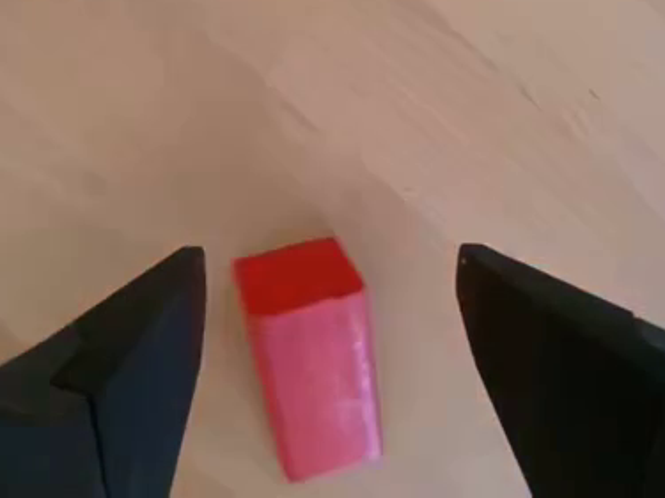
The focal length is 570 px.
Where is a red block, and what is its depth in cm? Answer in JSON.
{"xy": [298, 282], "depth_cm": 13.6}
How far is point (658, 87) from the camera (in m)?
0.146
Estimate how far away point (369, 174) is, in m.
0.145
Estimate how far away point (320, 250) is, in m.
0.146
